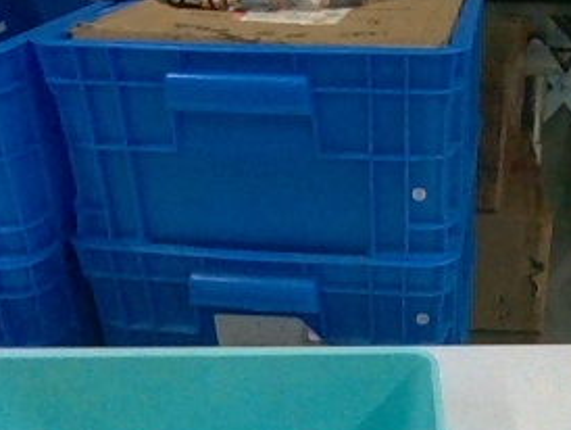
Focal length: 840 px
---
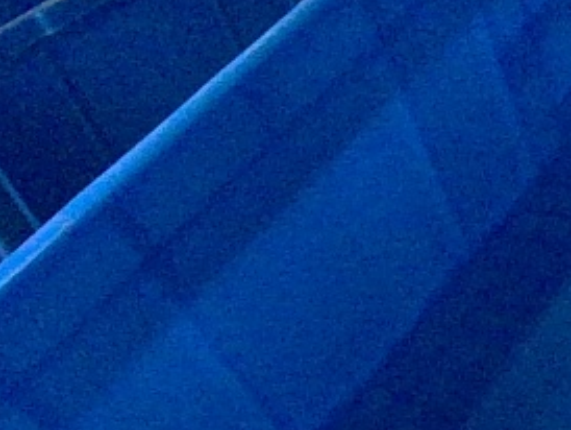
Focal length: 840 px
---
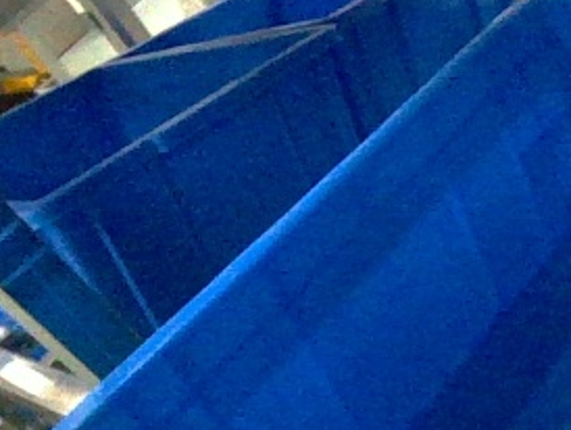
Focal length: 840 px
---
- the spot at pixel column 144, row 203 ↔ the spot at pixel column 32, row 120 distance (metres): 0.513
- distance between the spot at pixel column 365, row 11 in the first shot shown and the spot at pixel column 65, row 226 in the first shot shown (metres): 0.332
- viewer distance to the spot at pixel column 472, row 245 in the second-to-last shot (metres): 0.414
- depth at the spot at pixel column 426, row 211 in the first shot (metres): 0.630
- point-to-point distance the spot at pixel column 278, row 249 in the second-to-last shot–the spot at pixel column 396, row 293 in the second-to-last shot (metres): 0.078
